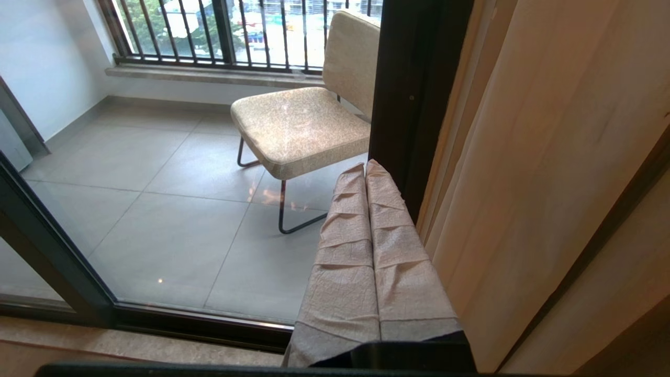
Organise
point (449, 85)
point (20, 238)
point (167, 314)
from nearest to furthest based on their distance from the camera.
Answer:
point (449, 85) → point (20, 238) → point (167, 314)

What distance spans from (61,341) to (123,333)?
187 millimetres

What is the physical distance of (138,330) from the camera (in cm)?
124.8

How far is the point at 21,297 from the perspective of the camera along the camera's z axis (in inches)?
48.59

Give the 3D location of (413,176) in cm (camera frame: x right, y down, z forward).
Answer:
(14.0, -3.5, 61.1)

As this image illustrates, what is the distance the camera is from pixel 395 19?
48.4 centimetres

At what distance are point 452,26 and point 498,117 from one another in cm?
17.1

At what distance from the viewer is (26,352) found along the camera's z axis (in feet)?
3.80

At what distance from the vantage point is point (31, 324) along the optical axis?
47.60 inches

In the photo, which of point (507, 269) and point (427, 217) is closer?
point (507, 269)

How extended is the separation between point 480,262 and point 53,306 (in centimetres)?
144.3

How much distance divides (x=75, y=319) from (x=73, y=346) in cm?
9.1

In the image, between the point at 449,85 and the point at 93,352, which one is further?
the point at 93,352

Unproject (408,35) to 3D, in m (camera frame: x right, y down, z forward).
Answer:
(0.106, -0.234, 0.488)

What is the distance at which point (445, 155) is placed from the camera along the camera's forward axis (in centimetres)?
54.6

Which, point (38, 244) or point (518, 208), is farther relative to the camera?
point (38, 244)

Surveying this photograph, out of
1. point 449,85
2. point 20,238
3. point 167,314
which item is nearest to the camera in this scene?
point 449,85

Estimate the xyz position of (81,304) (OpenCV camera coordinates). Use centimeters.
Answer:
(-84.7, 36.0, 111.0)

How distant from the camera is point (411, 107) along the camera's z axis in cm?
55.4

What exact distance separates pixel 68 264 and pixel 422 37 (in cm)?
116.6

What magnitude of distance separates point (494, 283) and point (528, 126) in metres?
0.22

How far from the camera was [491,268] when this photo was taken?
1.446 feet

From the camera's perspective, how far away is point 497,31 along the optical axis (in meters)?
0.36
